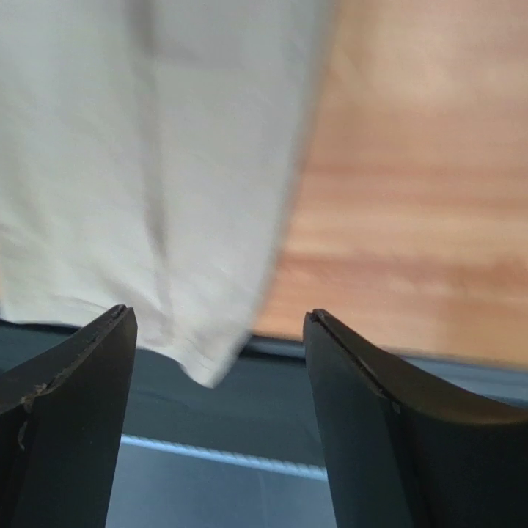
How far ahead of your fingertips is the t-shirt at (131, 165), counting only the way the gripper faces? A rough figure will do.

approximately 15 centimeters

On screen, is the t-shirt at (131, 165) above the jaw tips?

yes

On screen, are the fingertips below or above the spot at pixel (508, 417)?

above

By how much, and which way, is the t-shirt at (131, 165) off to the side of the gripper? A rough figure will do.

left by 5 centimeters

